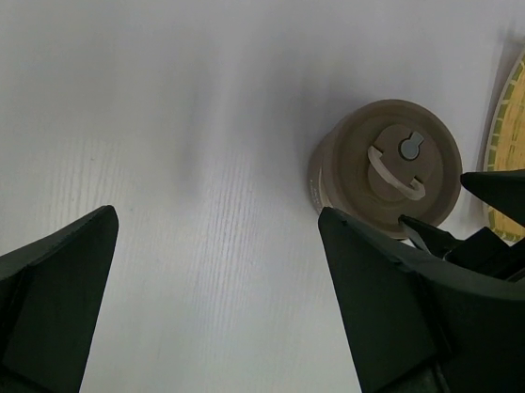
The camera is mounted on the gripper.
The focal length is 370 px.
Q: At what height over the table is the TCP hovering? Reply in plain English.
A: The fingertips are 195 mm off the table.
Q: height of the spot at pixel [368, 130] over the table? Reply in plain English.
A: The spot at pixel [368, 130] is 58 mm above the table.
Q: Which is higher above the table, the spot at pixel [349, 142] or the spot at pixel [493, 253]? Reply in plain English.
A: Of the spot at pixel [349, 142] and the spot at pixel [493, 253], the spot at pixel [493, 253] is higher.
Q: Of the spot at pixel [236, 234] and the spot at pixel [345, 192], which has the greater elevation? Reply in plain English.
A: Of the spot at pixel [236, 234] and the spot at pixel [345, 192], the spot at pixel [345, 192] is higher.
